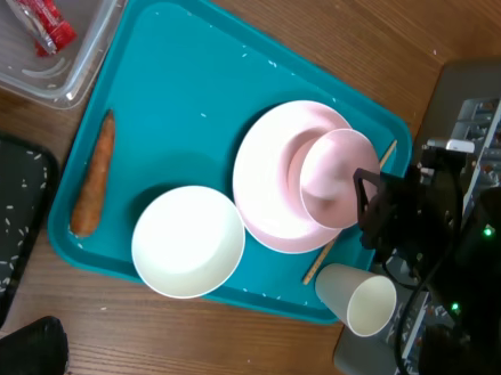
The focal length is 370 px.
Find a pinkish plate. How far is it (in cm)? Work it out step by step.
Pixel: (300, 120)
Edges: (282, 252), (295, 101)
Apparent size = √((295 − 282)² + (252 − 101)²) = 152 px
Actual size ≈ 18.2 cm
Depth = focal length × actual size ÷ apparent size = 370 × 18.2 ÷ 152 = 44.3 cm
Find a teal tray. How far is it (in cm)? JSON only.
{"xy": [195, 74], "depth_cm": 39.8}
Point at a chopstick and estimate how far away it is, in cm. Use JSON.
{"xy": [392, 148], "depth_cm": 52.5}
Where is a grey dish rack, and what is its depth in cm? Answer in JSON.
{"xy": [485, 117], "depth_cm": 47.3}
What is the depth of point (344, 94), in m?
0.47
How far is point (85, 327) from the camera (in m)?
0.40
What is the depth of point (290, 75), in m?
0.45
